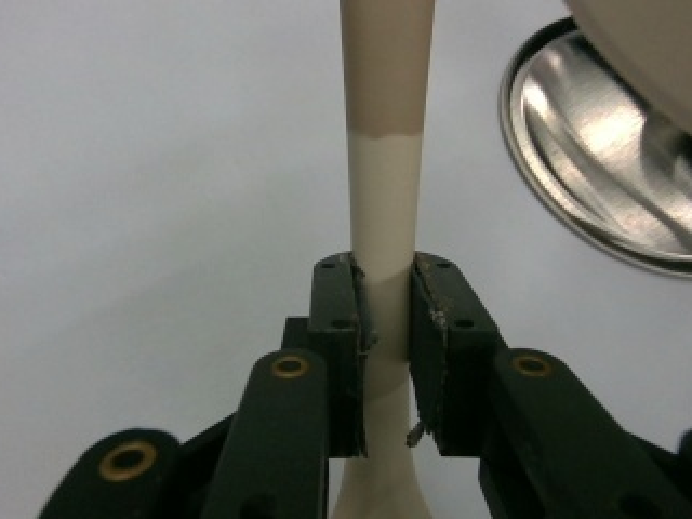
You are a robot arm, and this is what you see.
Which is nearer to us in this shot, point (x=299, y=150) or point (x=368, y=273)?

Point (x=368, y=273) is the nearer one.

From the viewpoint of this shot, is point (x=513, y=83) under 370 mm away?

Yes

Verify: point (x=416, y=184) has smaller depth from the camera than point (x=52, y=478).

Yes

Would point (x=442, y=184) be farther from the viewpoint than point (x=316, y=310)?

Yes

